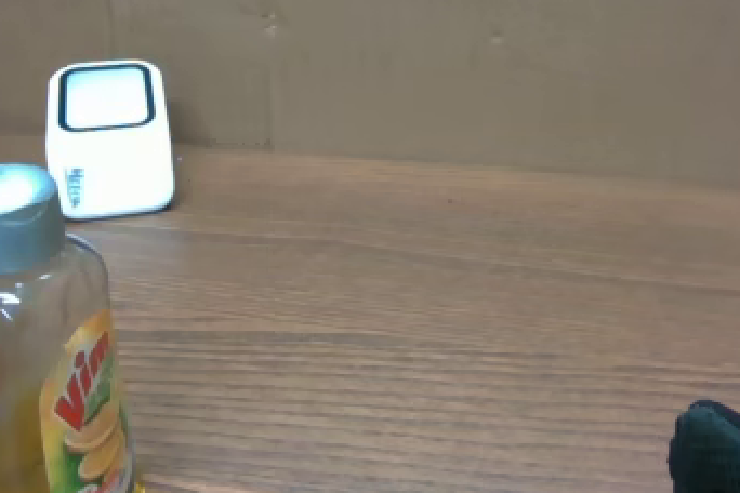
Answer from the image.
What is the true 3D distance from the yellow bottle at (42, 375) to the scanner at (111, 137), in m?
Best guess: 0.316 meters.
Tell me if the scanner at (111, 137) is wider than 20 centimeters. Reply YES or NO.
NO
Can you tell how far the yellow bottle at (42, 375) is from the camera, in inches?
That's 8.9 inches.
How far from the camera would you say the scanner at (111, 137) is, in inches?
It's roughly 20.5 inches from the lens.
